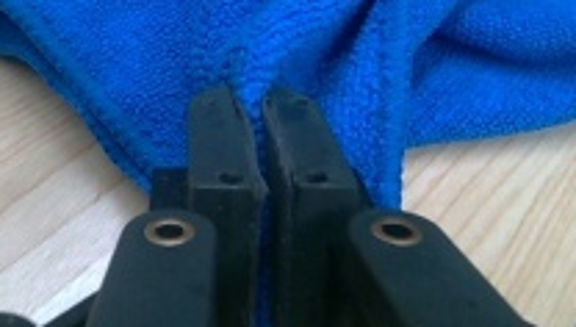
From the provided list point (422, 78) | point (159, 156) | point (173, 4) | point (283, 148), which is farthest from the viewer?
point (422, 78)

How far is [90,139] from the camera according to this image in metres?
0.14

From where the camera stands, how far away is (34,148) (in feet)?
0.43

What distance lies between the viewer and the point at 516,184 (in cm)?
16.6

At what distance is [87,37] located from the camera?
12.0 centimetres

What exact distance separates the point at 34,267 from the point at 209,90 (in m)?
0.05

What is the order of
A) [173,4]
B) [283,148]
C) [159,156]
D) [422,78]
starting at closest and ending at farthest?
[283,148], [159,156], [173,4], [422,78]

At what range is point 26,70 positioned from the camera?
14.0cm

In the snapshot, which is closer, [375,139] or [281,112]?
[281,112]

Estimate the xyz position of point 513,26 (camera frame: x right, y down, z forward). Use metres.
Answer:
(0.060, -0.038, 0.173)

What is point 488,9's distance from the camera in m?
0.17

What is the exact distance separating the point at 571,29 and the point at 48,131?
143 mm

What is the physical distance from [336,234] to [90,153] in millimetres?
75

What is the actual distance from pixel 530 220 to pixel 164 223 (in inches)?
4.53

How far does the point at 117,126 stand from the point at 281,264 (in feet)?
0.15

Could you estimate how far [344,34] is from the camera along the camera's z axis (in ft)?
0.44

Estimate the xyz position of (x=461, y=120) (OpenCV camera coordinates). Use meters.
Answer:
(0.043, -0.011, 0.163)

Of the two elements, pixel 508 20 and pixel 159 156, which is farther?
pixel 508 20

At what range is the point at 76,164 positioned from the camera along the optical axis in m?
0.13

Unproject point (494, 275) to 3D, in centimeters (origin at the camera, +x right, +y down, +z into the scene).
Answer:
(4.6, 2.5, 15.1)

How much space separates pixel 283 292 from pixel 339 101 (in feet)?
0.17

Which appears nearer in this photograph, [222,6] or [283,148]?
[283,148]

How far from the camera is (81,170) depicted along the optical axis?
0.13m
